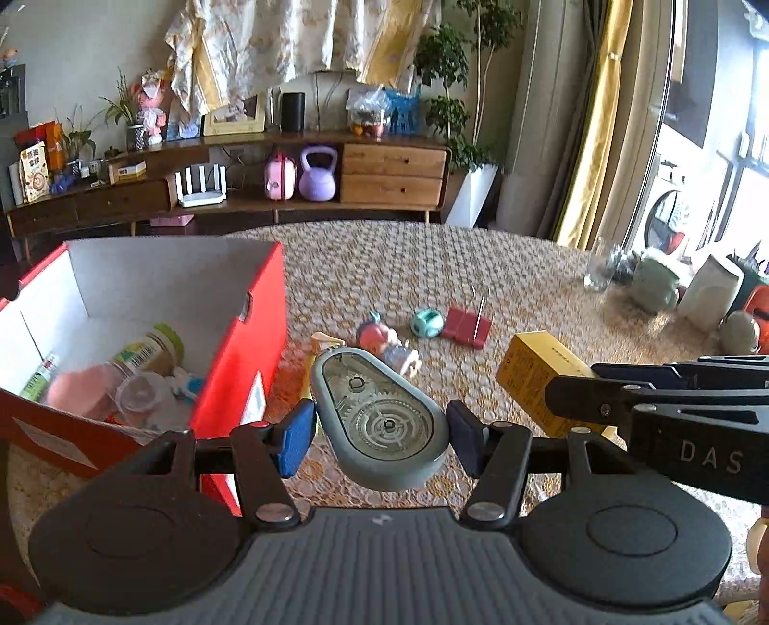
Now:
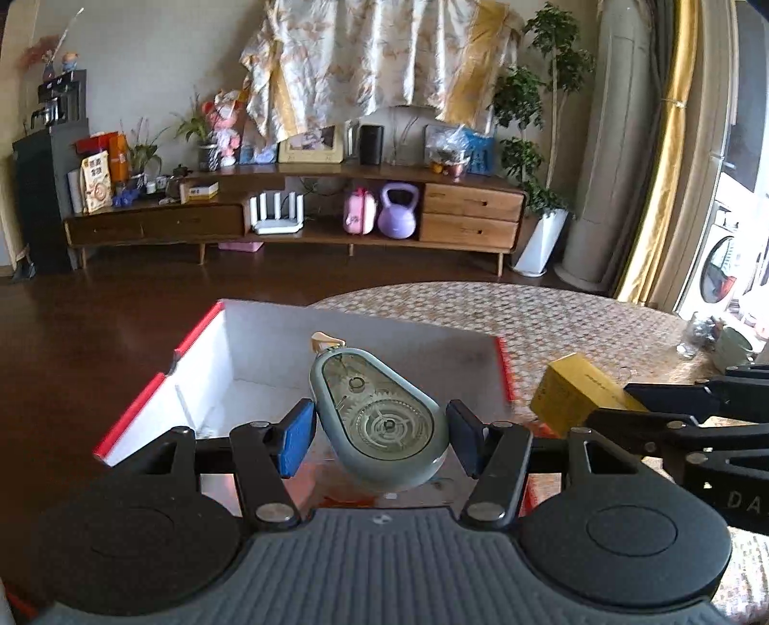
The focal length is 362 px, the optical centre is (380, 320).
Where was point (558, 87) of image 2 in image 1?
[485, 44]
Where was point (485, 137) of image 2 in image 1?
[408, 97]
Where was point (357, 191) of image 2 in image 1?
[277, 157]
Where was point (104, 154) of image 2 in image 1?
[41, 144]
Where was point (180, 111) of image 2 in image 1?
[110, 95]
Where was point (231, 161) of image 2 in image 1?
[158, 139]
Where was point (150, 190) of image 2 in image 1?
[84, 175]
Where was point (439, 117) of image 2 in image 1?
[359, 79]
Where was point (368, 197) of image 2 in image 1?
[287, 162]
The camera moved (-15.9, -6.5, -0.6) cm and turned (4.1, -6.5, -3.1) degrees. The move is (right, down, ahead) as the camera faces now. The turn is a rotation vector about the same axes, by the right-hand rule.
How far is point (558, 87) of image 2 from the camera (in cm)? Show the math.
Match in image 1: (485, 44)
Lens distortion: too large to triangulate
Estimated depth ≈ 137.6 cm
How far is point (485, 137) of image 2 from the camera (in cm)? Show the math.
Match in image 1: (408, 97)
Lens distortion: too large to triangulate
Estimated depth ≈ 165.5 cm
